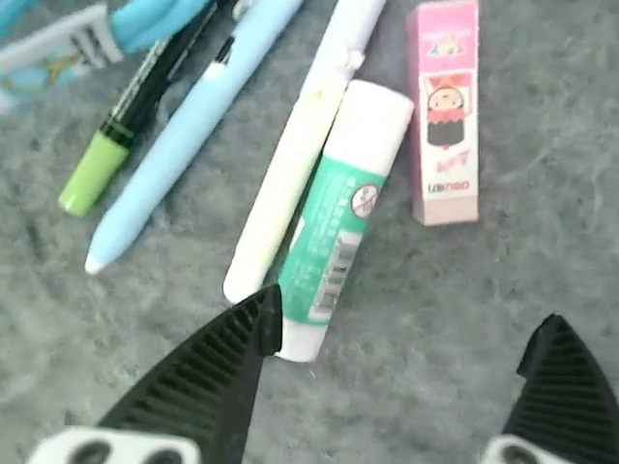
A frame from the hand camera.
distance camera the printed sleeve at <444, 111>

12.5 centimeters

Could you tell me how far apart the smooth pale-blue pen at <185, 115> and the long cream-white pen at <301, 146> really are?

3.6 centimeters

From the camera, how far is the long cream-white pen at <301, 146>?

13.4 centimeters

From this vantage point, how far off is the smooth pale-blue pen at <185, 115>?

13.1 centimeters

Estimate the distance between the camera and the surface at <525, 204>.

14.1 centimeters

